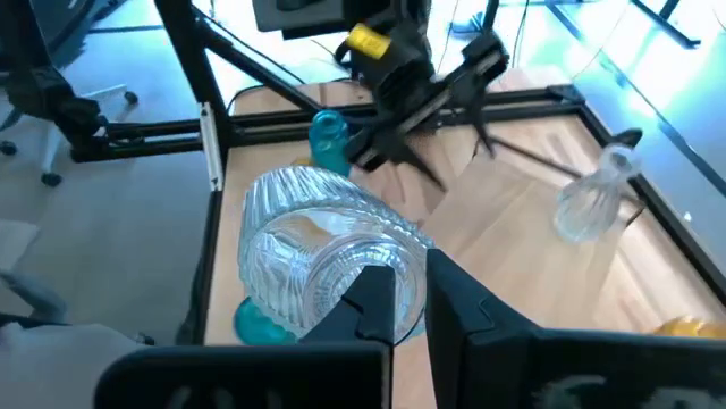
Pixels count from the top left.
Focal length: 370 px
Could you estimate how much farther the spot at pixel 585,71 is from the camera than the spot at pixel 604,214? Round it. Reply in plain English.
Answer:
Depth difference is 7 ft.
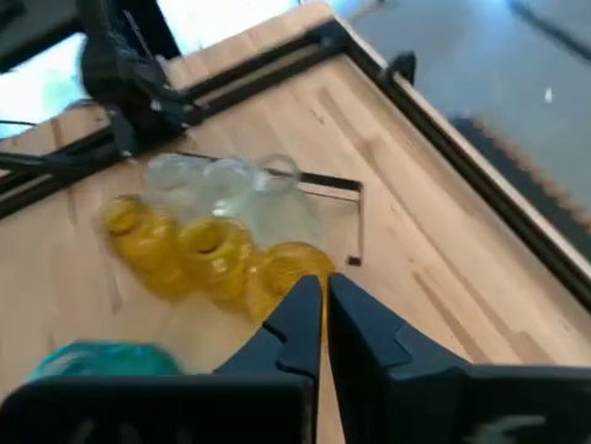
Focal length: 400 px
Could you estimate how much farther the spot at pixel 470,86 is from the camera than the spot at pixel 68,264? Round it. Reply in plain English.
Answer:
Depth difference is 4 ft.
